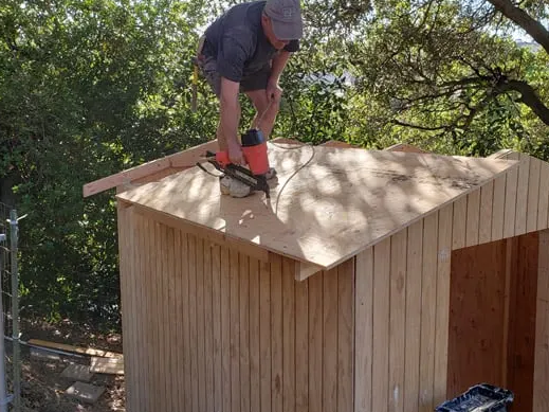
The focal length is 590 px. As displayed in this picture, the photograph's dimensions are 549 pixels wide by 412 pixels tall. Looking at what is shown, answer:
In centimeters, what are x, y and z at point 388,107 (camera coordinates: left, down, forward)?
(-200, -172, 1037)

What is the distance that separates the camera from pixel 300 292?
297cm

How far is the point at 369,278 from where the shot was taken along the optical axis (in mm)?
2758

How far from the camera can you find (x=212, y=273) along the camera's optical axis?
3.68 m

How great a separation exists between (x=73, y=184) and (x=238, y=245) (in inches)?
207

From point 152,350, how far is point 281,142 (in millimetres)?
2152

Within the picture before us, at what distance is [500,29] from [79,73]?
6.63m

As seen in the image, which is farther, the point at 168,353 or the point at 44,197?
the point at 44,197

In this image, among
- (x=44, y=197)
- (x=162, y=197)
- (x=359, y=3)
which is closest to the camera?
(x=162, y=197)

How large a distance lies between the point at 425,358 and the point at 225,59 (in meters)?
2.08

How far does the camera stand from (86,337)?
28.2 ft

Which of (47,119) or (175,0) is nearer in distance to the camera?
(47,119)

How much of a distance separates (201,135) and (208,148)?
3670 millimetres

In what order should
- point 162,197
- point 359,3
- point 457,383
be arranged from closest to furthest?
point 162,197
point 457,383
point 359,3

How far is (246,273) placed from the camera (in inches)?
132

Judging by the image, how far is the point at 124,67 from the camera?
27.2 ft

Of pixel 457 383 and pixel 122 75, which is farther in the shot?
pixel 122 75

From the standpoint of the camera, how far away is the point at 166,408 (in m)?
4.38

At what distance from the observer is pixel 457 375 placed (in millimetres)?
4928

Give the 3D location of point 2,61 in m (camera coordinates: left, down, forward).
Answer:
(3.93, -2.08, 8.37)

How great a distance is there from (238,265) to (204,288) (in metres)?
0.45

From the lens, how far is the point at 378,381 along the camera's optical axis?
2843mm

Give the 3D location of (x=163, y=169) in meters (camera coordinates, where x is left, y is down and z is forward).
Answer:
(0.94, -0.31, 4.95)
